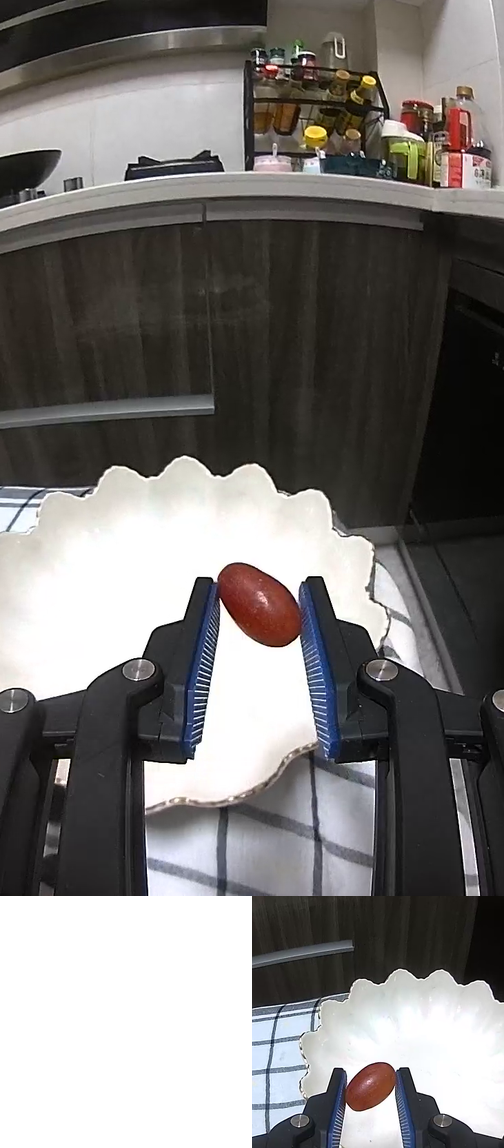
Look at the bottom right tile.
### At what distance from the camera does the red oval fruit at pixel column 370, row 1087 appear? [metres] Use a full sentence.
The z-distance from the camera to the red oval fruit at pixel column 370, row 1087 is 0.111m.

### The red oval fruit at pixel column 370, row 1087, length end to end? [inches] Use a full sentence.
The real-world length of the red oval fruit at pixel column 370, row 1087 comes to approximately 1.1in.

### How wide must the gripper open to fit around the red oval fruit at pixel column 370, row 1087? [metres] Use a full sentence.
From the image, the width of the red oval fruit at pixel column 370, row 1087 is estimated at 0.018m.

